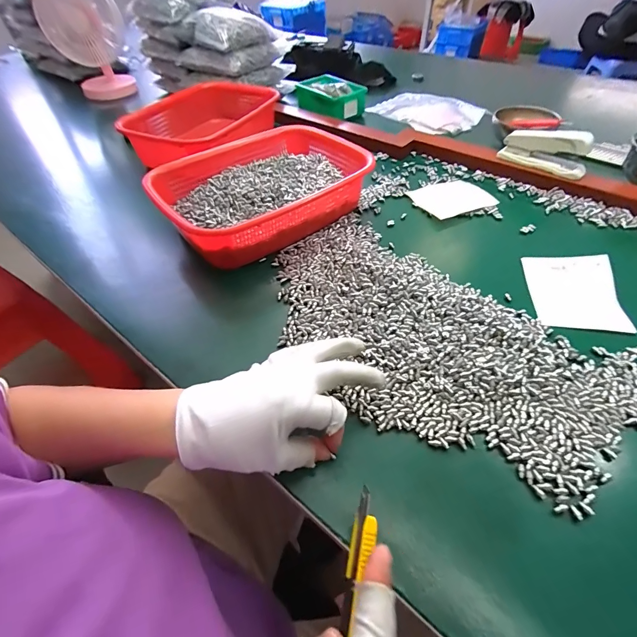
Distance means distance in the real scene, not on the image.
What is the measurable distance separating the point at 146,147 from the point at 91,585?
61.4 centimetres

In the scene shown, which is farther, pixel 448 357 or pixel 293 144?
pixel 293 144

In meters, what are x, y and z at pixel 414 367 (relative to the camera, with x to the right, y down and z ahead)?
(0.091, 0.046, 0.322)

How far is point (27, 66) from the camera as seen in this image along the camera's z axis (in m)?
1.073

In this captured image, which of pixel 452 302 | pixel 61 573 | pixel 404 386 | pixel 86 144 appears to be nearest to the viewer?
pixel 61 573

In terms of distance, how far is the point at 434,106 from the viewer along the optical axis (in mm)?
760

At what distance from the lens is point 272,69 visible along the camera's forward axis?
0.825 meters

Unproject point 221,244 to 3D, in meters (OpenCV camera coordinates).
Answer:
(-0.111, -0.085, 0.388)

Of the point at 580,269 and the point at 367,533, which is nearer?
the point at 367,533

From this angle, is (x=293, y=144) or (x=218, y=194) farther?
(x=293, y=144)

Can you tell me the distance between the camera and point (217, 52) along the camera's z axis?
0.697 m

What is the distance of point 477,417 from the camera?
0.292 m

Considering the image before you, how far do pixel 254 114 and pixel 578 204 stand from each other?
54.6cm

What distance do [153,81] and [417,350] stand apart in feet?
3.322

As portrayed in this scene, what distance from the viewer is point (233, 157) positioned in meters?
0.532

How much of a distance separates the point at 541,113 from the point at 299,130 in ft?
1.438

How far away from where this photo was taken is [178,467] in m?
0.478

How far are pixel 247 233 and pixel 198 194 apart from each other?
0.150 m

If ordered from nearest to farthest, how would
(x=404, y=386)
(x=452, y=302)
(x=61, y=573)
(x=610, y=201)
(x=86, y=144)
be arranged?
(x=61, y=573) < (x=404, y=386) < (x=452, y=302) < (x=610, y=201) < (x=86, y=144)

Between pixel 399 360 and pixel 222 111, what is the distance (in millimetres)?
699

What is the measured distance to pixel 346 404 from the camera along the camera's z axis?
30.4cm

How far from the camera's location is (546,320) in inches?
14.34

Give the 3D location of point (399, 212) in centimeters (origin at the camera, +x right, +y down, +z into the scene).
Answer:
(12.4, -16.2, 51.8)
